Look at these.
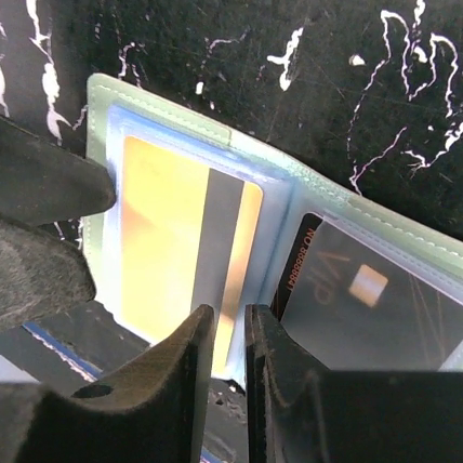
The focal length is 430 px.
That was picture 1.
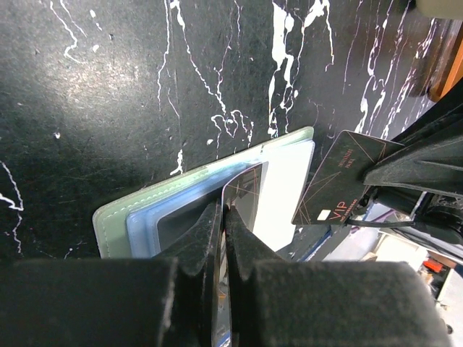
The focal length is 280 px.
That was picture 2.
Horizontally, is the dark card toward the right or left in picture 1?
Right.
